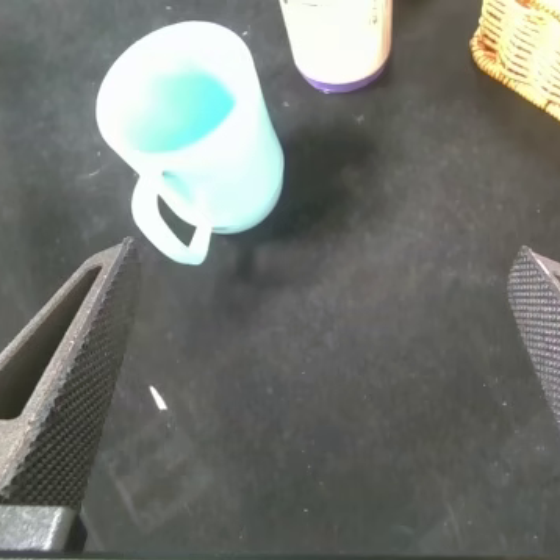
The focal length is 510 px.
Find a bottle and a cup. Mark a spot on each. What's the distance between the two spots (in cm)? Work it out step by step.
Bottle: pixel (337, 28), depth ≈ 28.2 cm
Cup: pixel (180, 107), depth ≈ 26.2 cm
Difference across the image ≈ 9.8 cm
Depth difference = 28.2 − 26.2 = 2.0 cm
Straight-line distance = √(difference across the image² + depth difference²) = √(9.8² + 2.0²) = 10.0 cm
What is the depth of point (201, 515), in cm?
25.8
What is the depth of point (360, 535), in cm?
23.7
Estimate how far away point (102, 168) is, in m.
0.35
